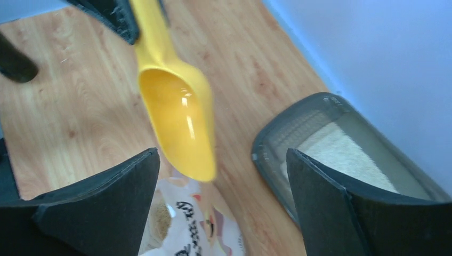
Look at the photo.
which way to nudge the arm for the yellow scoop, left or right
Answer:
left
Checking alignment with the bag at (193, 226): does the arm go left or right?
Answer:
left
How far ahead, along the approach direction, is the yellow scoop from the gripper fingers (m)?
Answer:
0.064
